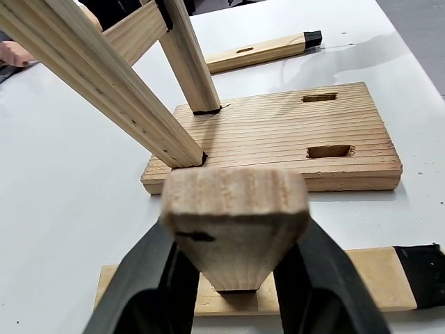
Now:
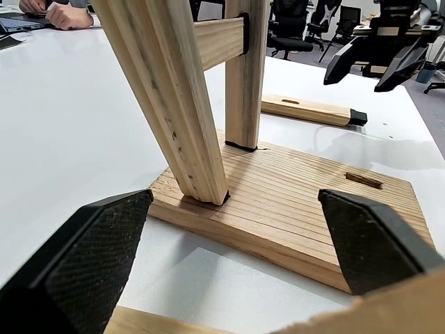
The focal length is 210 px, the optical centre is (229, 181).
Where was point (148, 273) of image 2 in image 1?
hidden
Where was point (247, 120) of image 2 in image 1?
[201, 86]
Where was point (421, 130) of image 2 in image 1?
[381, 24]
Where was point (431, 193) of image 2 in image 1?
[393, 83]
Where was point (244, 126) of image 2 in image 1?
[201, 92]
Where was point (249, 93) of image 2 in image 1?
[192, 61]
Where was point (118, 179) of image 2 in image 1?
[121, 178]
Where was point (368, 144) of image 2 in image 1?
[329, 60]
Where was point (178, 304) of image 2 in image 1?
hidden
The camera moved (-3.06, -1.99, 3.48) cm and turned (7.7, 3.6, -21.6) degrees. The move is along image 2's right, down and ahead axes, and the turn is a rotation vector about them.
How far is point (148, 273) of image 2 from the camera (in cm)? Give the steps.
Match in image 1: hidden, so can't triangulate
Estimated depth: about 15.3 cm
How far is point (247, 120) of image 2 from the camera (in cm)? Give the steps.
Match in image 1: (201, 86)
Lens distortion: small
Without the rotation = (201, 86) rotated by (-7.7, -3.6, 21.6) degrees = (220, 112)
Parallax in x = 220 - 247 = -27 px
Pixels from centre = 220 - 229 = -9 px
Depth = (focal length * move right - pixels from centre * move ahead) / parallax = (210 * (-3.06) - (-9) * 3.48) / (-27) = (-642.6 - (-31.32)) / (-27) = -611.28 / (-27) = 22.6 cm
